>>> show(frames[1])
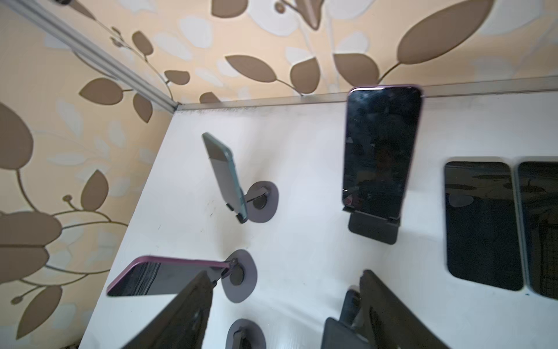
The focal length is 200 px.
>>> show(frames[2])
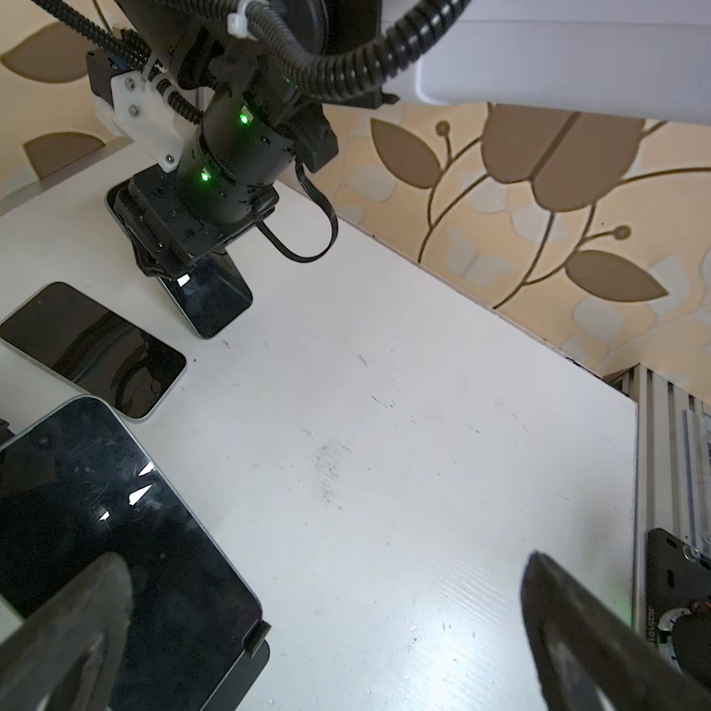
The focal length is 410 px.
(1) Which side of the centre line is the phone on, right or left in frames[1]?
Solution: right
